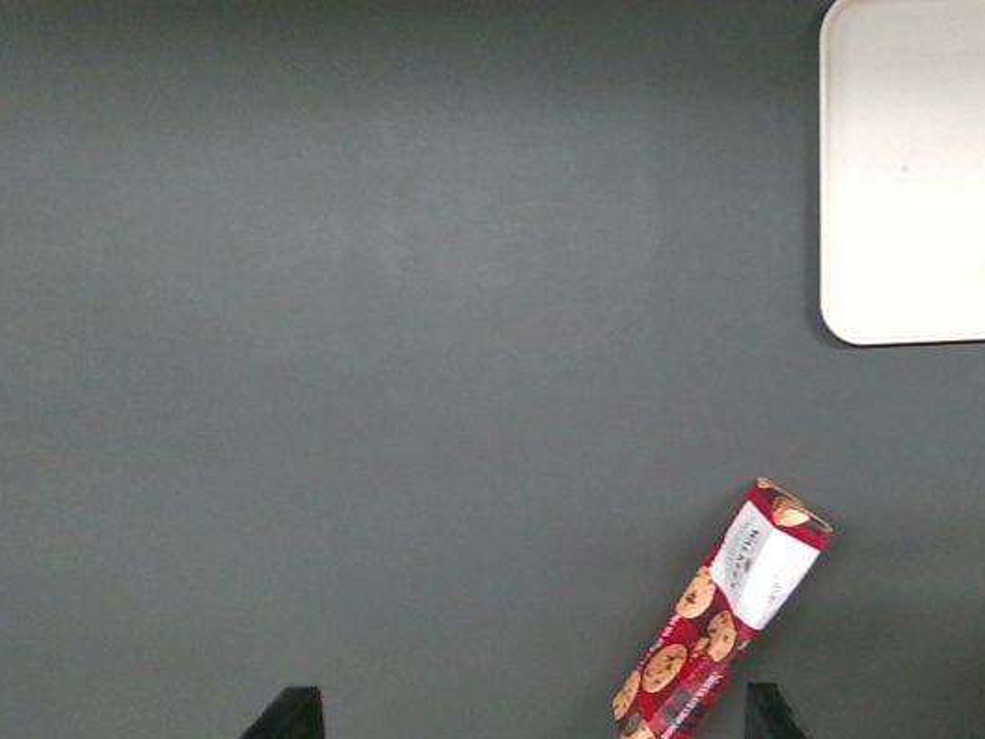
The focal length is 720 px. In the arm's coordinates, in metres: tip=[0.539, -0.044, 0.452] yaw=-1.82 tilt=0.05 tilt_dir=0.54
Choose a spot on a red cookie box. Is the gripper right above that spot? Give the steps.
Red cookie box: at (773, 540)
Spot straight below the gripper: (584, 450)
Offset right in the picture ≈ 0.139 m
Offset up in the picture ≈ -0.056 m
Picture right, in the arm's axes = (cos(yaw), sin(yaw)) = (cos(-1.82), sin(-1.82)) = (-0.247, -0.969)
Picture up, in the arm's axes = (-sin(yaw), cos(yaw)) = (0.969, -0.247)
Move = offset right × picture right + offset up × picture up = 0.139 × (-0.247, -0.969) + (-0.056) × (0.969, -0.247) = (-0.089, -0.121) m
Target = tip + move = (0.539, -0.044) + (-0.089, -0.121) = (0.450, -0.165) m
Distance to move = √((-0.089)² + (-0.121)²) = 0.150 m
Lined up (within 0.02 m)? 0.150 ≥ 0.02, so no
